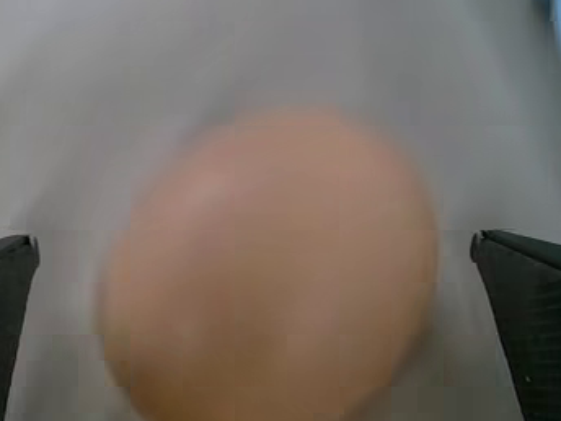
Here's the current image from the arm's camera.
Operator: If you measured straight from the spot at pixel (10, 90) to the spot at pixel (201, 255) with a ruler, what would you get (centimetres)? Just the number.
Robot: 7.6
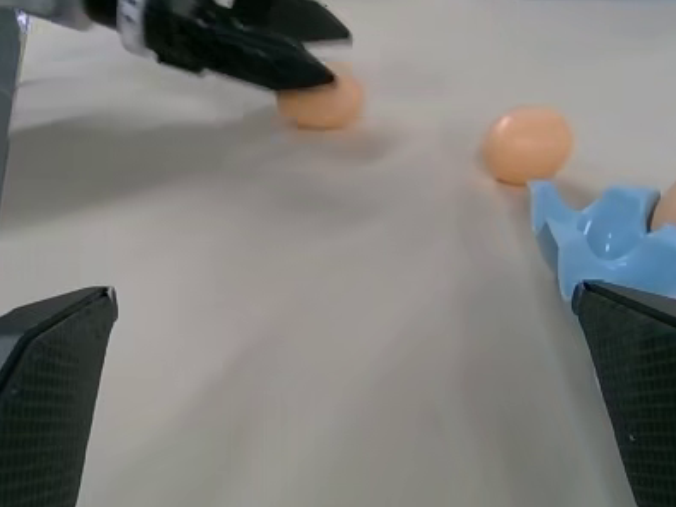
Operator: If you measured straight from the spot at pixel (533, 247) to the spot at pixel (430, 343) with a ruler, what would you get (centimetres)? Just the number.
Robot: 8.9
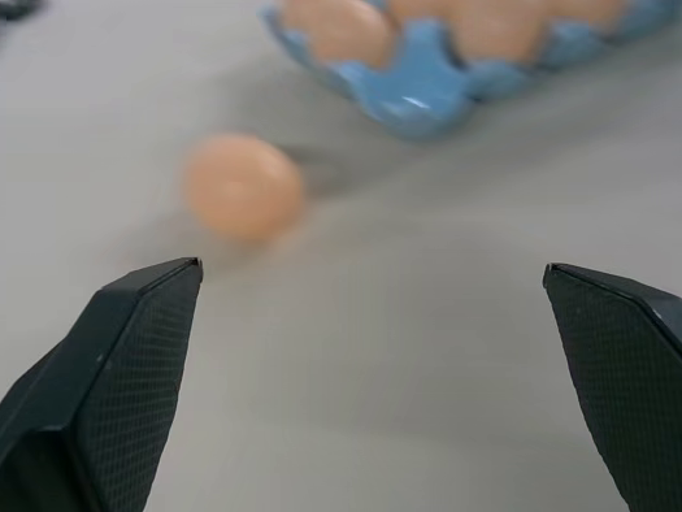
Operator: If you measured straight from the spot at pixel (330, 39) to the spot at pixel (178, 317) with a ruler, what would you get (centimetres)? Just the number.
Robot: 18.8
